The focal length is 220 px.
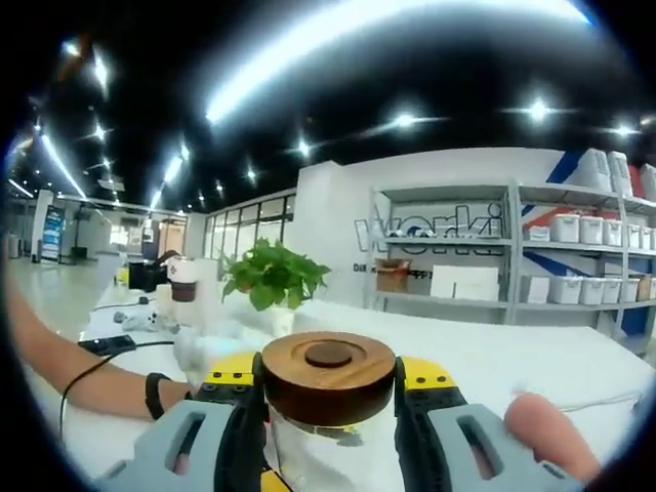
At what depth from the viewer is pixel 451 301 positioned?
66.23 inches

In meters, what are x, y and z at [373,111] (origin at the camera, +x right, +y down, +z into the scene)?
(0.472, -1.800, 2.309)

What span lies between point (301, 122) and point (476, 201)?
8.144 ft

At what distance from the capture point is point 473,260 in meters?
2.110

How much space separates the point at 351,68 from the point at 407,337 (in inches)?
94.68

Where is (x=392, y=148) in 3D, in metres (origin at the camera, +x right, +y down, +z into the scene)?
(0.830, -1.566, 2.905)

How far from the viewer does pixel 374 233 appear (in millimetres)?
2440

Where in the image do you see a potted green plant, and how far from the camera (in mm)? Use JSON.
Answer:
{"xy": [272, 282], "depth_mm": 662}

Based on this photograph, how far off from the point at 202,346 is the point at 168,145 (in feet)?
13.124

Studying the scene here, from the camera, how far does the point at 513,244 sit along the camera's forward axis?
143.7cm

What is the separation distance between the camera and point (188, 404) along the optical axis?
0.165 feet

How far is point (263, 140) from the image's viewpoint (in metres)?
2.974

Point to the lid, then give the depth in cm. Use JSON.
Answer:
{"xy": [328, 371], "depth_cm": 9.0}

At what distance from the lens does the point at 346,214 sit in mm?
3153

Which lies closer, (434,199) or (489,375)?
(489,375)

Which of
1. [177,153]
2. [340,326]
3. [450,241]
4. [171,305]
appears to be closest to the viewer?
[171,305]

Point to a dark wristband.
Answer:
(154, 393)

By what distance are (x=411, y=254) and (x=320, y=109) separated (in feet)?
7.117

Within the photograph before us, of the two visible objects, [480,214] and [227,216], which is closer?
[480,214]

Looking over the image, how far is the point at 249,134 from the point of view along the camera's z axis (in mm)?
2755
